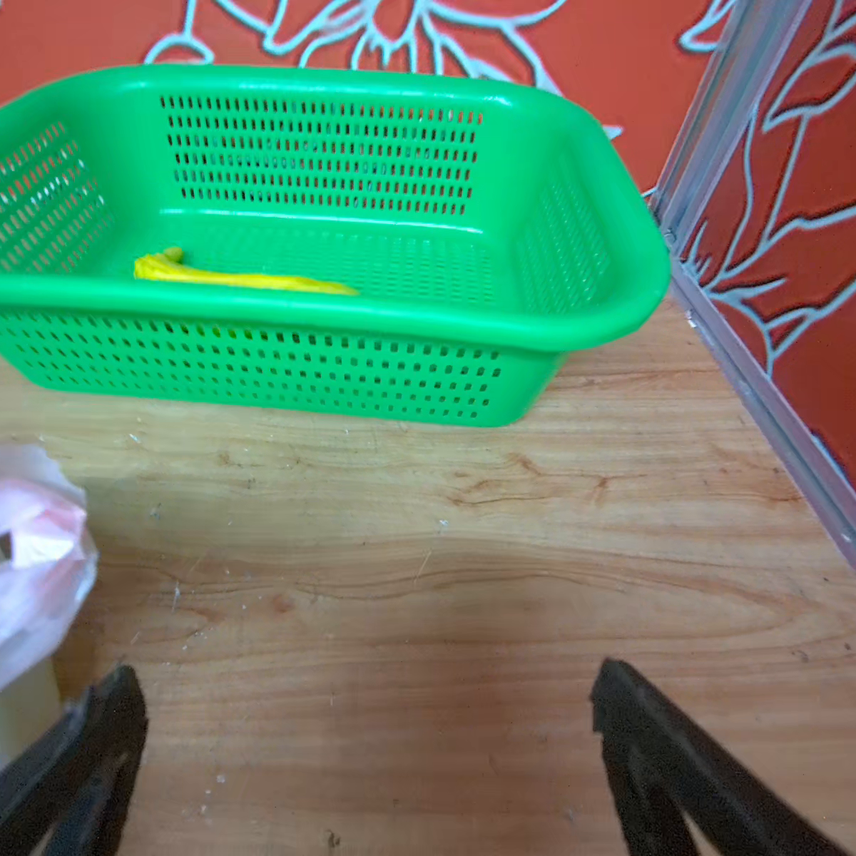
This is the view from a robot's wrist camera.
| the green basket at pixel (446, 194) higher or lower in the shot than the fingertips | higher |
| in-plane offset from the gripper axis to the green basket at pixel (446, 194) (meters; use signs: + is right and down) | [0.054, -0.067] |
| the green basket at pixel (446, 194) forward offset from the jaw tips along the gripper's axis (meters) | 0.355 |
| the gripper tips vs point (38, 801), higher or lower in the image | higher |
